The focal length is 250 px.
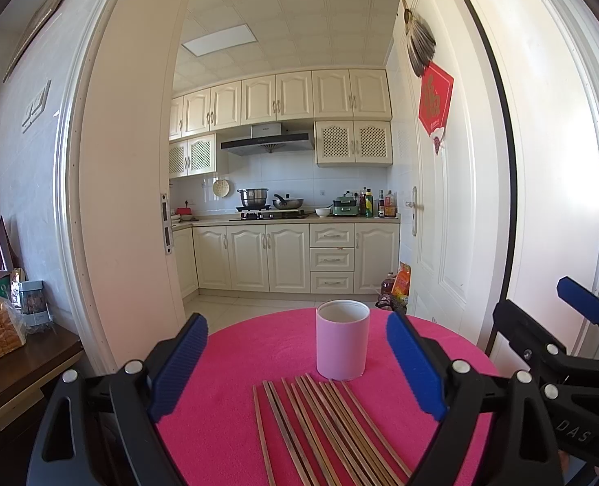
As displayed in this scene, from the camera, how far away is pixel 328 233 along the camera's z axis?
7.239 ft

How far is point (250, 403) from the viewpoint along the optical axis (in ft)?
0.950

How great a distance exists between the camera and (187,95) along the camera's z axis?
2324 mm

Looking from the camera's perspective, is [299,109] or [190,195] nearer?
[299,109]

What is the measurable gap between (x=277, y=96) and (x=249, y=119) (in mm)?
366

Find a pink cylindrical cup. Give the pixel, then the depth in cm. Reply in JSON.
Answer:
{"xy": [343, 342], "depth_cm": 32.1}

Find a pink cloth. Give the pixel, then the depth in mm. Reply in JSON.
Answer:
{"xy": [233, 403], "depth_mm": 287}

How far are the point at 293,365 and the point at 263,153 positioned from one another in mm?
2573

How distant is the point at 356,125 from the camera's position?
220.5 cm

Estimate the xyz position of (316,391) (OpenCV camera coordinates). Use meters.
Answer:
(0.025, 0.212, 0.313)

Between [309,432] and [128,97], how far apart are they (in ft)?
2.019

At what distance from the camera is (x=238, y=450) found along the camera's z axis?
0.673ft

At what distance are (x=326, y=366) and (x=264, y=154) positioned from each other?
8.578ft

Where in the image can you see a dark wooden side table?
[21,366]

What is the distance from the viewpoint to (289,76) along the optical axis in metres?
2.118

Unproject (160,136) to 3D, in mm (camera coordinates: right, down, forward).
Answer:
(-309, -239, 461)

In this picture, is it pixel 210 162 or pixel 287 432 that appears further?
pixel 210 162

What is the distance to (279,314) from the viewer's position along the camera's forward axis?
57.2 cm

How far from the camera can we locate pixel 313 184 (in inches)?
102.64

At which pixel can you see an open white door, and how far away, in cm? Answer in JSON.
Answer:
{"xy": [449, 220], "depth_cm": 74.9}

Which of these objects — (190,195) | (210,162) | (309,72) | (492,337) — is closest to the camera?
(492,337)
